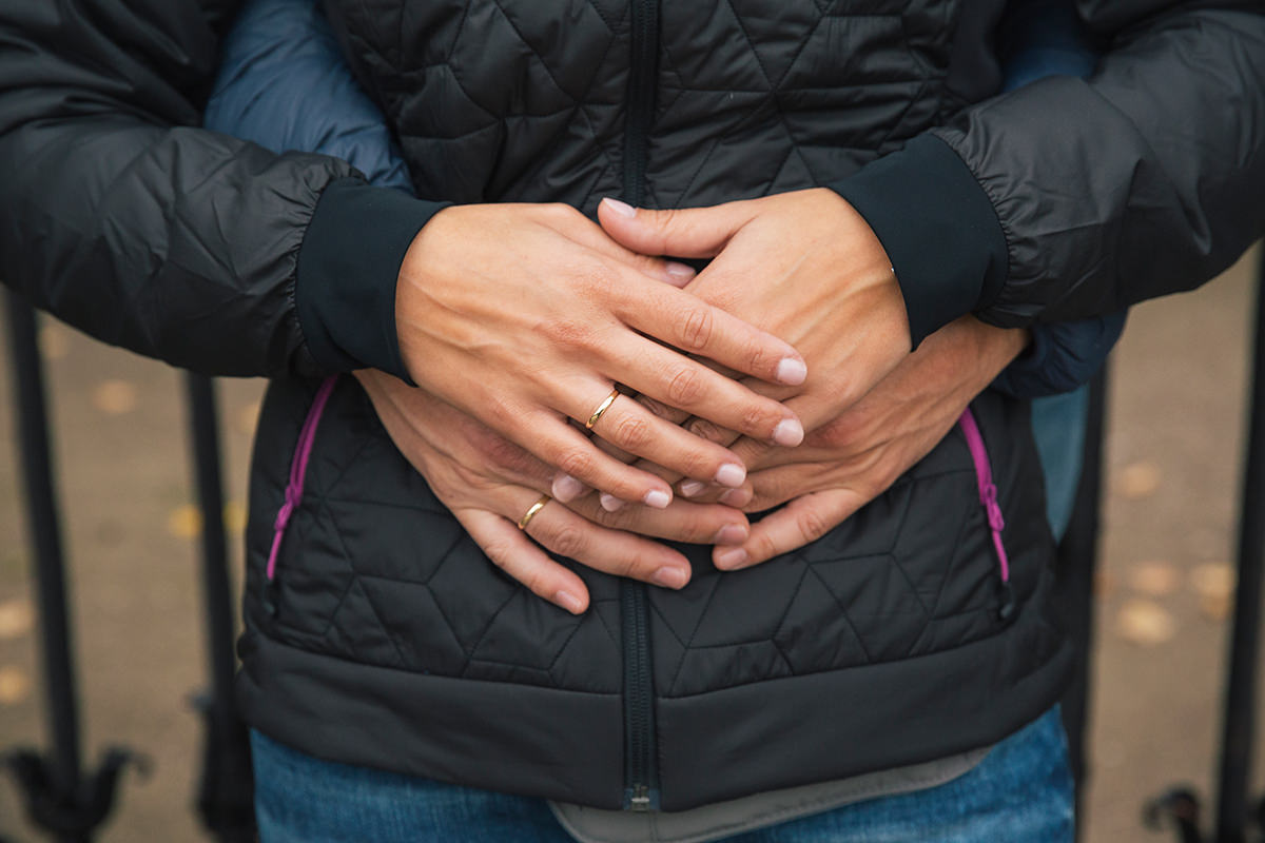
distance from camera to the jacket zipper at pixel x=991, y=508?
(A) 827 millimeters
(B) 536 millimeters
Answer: A
